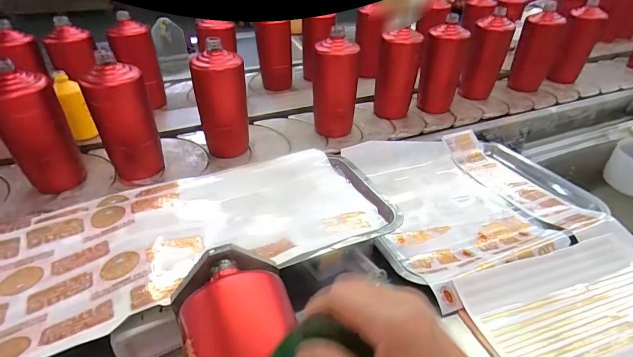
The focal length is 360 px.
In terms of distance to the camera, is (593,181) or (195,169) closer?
(195,169)

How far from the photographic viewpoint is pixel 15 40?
65.0 centimetres

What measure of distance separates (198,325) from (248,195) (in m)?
0.263

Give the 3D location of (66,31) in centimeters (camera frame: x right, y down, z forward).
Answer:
(-46.5, -27.4, 66.1)

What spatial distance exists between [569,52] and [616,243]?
0.629 m

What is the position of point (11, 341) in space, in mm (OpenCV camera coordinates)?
(-276, 147, 322)

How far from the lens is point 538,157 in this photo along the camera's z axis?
0.760m

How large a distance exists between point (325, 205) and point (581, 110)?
64.9cm

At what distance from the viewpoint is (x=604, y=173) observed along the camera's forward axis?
76.1 cm

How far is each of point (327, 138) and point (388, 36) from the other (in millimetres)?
228

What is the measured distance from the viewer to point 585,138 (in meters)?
0.765

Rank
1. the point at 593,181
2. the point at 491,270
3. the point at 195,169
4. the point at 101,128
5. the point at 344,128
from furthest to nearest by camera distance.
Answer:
the point at 593,181 > the point at 344,128 > the point at 195,169 > the point at 101,128 > the point at 491,270

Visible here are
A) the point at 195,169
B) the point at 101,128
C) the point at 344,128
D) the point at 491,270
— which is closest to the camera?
the point at 491,270

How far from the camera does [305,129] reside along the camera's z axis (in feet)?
2.371

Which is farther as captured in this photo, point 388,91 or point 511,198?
point 388,91

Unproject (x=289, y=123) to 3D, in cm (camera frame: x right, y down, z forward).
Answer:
(-5.6, -11.4, 73.9)

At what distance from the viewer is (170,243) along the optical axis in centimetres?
41.5

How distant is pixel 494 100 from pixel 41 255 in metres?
0.881

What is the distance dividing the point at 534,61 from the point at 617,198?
35.4 cm

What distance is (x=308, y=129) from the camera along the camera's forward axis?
719mm

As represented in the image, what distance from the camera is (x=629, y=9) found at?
46.62 inches

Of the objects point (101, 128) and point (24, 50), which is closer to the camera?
point (101, 128)

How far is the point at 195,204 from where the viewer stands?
0.480 m
